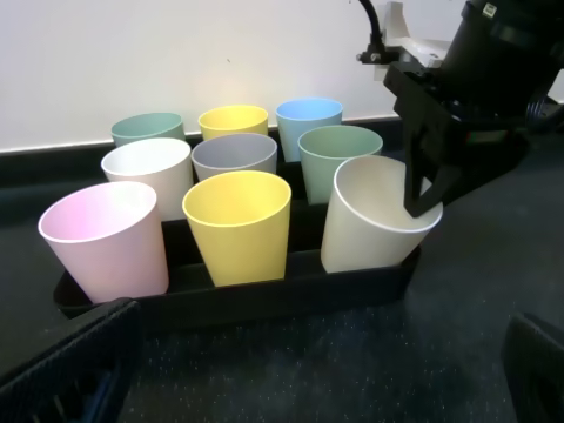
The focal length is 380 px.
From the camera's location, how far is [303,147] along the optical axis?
0.355 metres

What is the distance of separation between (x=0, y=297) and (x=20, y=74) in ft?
0.840

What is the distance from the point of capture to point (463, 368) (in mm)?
238

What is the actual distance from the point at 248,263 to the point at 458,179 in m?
0.141

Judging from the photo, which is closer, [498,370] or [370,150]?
[498,370]

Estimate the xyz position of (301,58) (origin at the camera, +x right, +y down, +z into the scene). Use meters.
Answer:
(0.024, -0.181, 0.448)

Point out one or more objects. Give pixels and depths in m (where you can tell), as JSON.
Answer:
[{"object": "yellow cup", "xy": [239, 223]}, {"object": "black tray", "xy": [243, 301], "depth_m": 0.266}, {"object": "green cup", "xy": [337, 150]}, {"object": "cream cup", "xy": [369, 221]}, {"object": "pink cup", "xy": [106, 240], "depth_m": 0.238}]

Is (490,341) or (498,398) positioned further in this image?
(490,341)

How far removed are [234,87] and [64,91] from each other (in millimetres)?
195

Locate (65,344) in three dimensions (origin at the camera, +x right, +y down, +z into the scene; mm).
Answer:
(-40, 25, 72)

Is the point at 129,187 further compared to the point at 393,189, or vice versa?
the point at 129,187

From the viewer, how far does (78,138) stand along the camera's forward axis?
0.481 metres

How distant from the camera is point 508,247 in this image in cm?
33.4

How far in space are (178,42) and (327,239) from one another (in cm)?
29.8

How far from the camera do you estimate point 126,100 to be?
0.460 metres

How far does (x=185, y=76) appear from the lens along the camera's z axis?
1.476ft

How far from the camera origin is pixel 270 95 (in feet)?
1.537

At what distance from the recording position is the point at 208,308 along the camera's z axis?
268 mm
